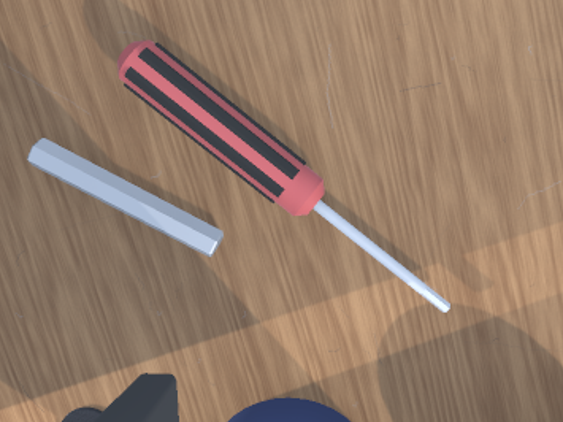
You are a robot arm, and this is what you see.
### Between point (313, 356) and point (498, 59), which is further from where the shot was taken?
A. point (498, 59) B. point (313, 356)
B. point (313, 356)

### I want to know how far point (65, 416) is from the camera.
A. 0.146 m B. 0.238 m
B. 0.238 m

### Is the screwdriver located at (240, 143) less than 0.5 m out from the lens?
A. Yes B. No
A. Yes

### Report the depth value at point (191, 34).
A. 0.101 m B. 0.206 m
B. 0.206 m

### Need depth of point (84, 49) from the camera.
A. 0.212 m B. 0.068 m C. 0.120 m
A. 0.212 m

